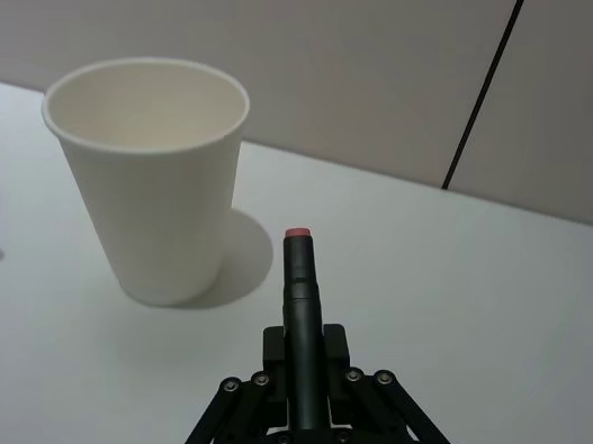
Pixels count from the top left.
(1) Camera distance of the spot at (x=234, y=423), in millimetres? Return JSON.
Solution: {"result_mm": 123}
(2) Given 300 mm, is the red-tipped pen at (x=297, y=298) nearer the camera than that? Return JSON.
Solution: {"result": true}
(3) Taking the spot at (x=405, y=415) as the closer one, how much farther is the spot at (x=241, y=21), in millimetres? Return JSON.
Solution: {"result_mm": 188}
